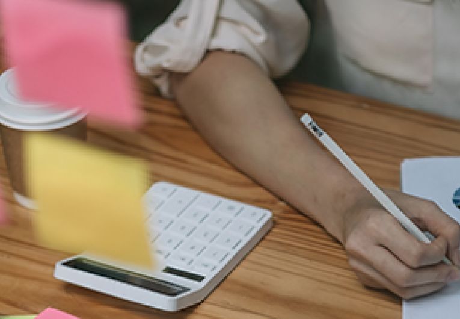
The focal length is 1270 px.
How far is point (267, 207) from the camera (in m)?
0.894
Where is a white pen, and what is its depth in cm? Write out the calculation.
Location: (365, 180)
Endpoints: (302, 115), (448, 263)
Size in pixels = √((448 − 302)² + (263 − 115)²) = 208 px
Physical size ≈ 13.0 cm
Depth = focal length × physical size ÷ size in pixels = 1270 × 13.0 ÷ 208 = 79.4 cm
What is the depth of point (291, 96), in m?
1.015
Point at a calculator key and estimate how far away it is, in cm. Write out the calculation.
Location: (178, 202)
Endpoints: (163, 212), (194, 192)
Size in pixels = √((194 − 163)² + (212 − 192)²) = 37 px
Physical size ≈ 2.5 cm
Depth = focal length × physical size ÷ size in pixels = 1270 × 2.5 ÷ 37 = 85.8 cm
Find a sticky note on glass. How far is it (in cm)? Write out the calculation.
Location: (87, 199)
Endpoints: (26, 139), (151, 259)
Size in pixels = √((151 − 26)² + (259 − 139)²) = 173 px
Physical size ≈ 11.8 cm
Depth = focal length × physical size ÷ size in pixels = 1270 × 11.8 ÷ 173 = 86.6 cm
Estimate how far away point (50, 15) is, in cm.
107.3
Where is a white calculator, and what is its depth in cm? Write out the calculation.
Location: (178, 248)
Endpoints: (56, 277), (269, 210)
Size in pixels = √((269 − 56)² + (277 − 210)²) = 223 px
Physical size ≈ 14.6 cm
Depth = focal length × physical size ÷ size in pixels = 1270 × 14.6 ÷ 223 = 83.1 cm
